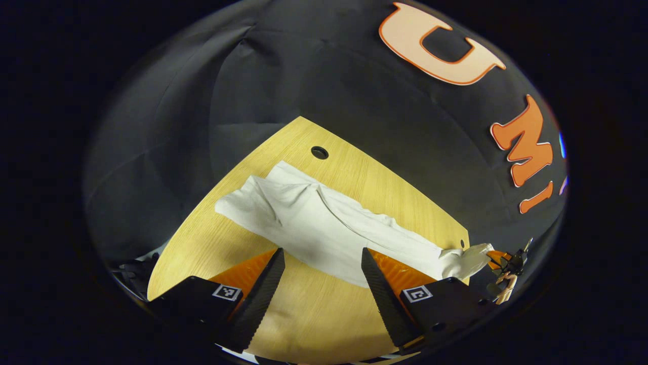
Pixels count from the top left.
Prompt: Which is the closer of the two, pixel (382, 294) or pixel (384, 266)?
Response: pixel (382, 294)

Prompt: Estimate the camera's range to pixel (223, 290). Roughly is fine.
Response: 7 cm

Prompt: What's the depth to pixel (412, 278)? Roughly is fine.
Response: 9 cm

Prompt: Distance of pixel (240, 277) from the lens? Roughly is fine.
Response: 9 cm

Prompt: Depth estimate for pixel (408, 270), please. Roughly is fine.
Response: 10 cm

